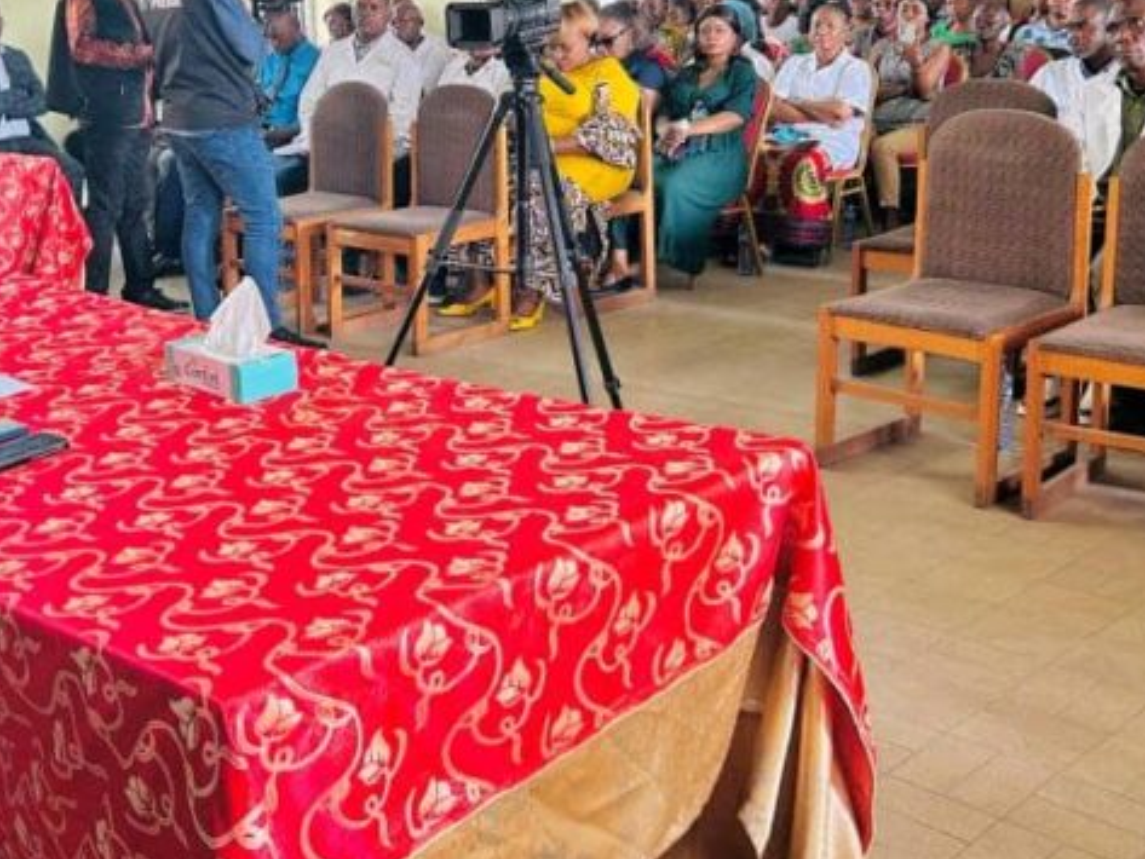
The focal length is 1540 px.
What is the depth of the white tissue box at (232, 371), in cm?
203.1
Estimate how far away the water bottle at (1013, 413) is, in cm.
397.3
